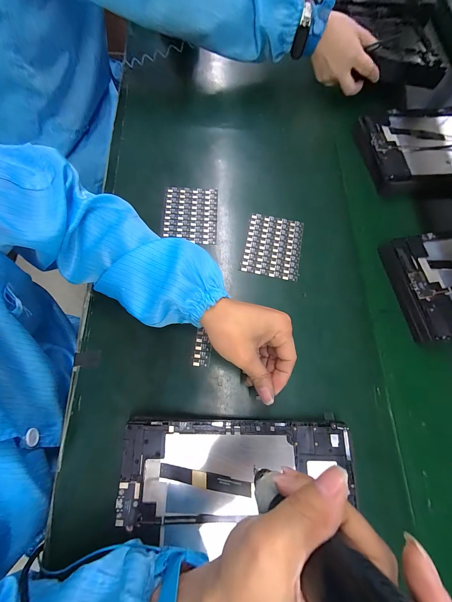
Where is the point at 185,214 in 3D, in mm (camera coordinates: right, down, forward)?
(-65, -129, 365)

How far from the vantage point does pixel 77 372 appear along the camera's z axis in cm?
28.0

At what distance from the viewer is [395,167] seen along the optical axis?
1.319 ft

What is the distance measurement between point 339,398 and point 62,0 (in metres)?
0.699

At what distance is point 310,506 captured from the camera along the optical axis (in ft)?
0.396

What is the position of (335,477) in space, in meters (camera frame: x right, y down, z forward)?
(0.059, 0.098, 0.130)

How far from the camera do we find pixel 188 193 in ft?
1.230

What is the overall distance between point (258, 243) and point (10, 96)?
23.61 inches

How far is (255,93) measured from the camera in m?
0.497

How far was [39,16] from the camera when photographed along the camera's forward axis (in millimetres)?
383

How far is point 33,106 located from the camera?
49.2 cm

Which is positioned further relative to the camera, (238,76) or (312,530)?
(238,76)

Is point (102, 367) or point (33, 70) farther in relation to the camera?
point (33, 70)

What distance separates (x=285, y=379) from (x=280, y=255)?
0.186 metres

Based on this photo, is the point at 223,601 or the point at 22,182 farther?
the point at 22,182

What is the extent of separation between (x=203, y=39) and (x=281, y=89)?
0.168 m

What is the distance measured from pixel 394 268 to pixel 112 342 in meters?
0.391

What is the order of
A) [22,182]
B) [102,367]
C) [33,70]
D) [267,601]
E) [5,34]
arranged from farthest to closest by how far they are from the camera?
1. [33,70]
2. [5,34]
3. [102,367]
4. [22,182]
5. [267,601]

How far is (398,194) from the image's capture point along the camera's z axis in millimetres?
419

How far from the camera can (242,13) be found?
0.378 m

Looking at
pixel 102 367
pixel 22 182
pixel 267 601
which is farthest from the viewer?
pixel 102 367

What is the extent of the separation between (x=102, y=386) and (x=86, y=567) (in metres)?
0.156

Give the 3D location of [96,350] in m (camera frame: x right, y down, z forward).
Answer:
(-0.170, 0.066, 0.291)
